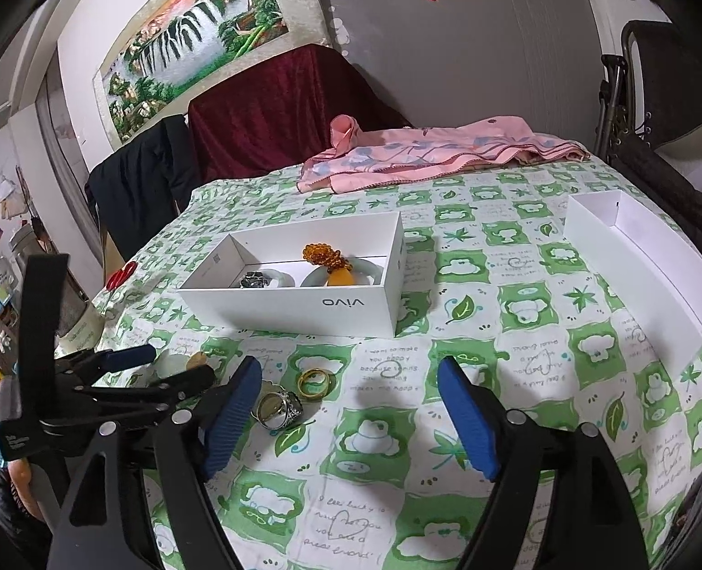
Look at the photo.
1. Taking depth into account, what's the distance between pixel (336, 432) and pixel (346, 491)?
35 mm
2. Measured from the camera, is pixel (364, 380) farther than pixel (276, 84)?
no
3. What distance separates pixel (336, 432) from the camera?
139 mm
4. For my depth test, please say which of pixel (281, 189) and pixel (265, 491) is the farther object.
pixel (281, 189)
5. What's the depth of pixel (345, 268) in this frame?
228 mm
